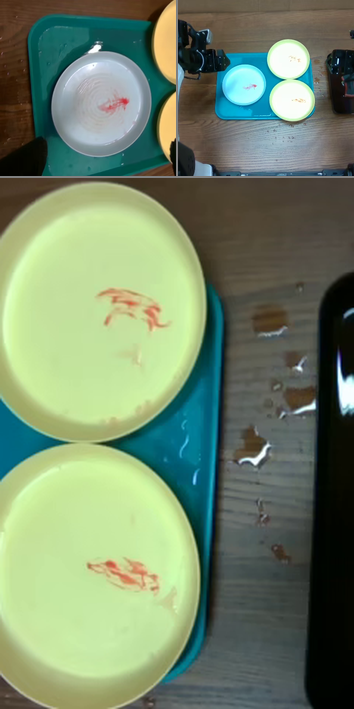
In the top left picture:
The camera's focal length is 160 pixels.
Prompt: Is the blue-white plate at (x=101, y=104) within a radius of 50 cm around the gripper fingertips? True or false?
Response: true

